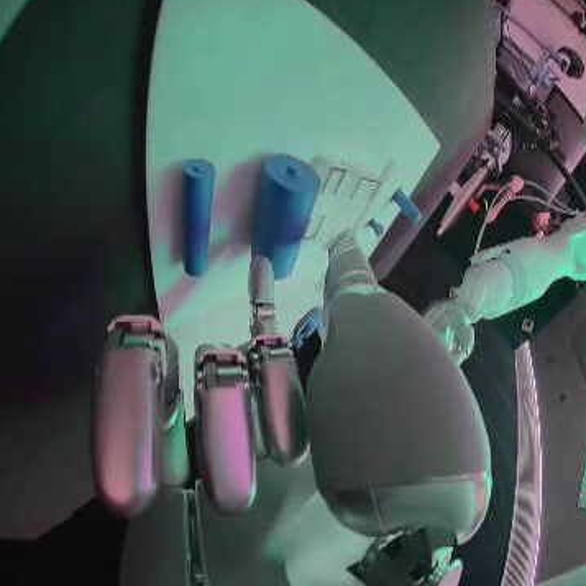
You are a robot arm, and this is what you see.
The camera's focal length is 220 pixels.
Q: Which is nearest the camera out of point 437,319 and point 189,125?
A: Point 189,125, I think.
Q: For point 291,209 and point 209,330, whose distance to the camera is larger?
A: That's point 209,330.
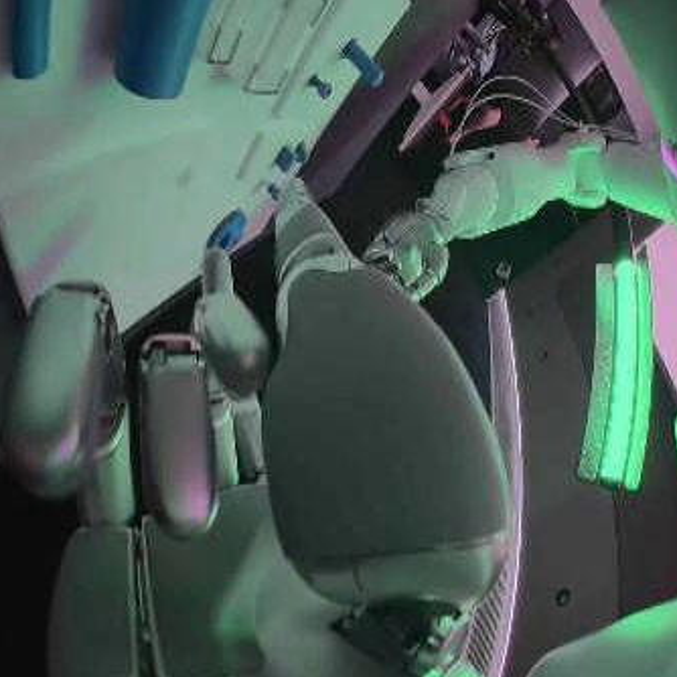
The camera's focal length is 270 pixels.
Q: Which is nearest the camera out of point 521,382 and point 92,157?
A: Point 92,157, I think.
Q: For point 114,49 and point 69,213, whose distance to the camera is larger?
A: That's point 69,213.
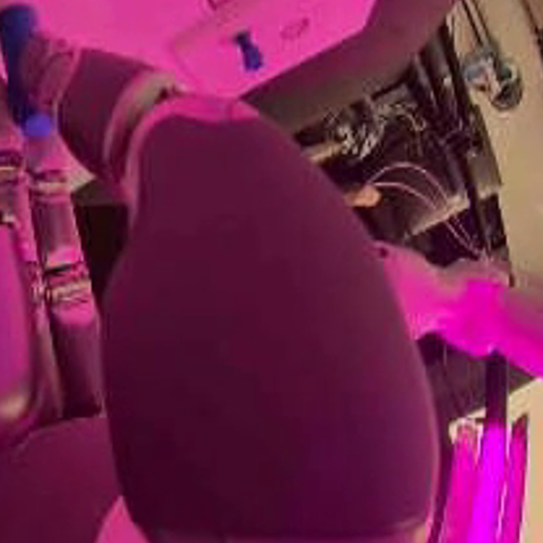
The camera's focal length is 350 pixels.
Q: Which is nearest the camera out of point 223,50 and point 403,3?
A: Point 223,50, I think.
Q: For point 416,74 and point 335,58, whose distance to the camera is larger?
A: That's point 416,74.
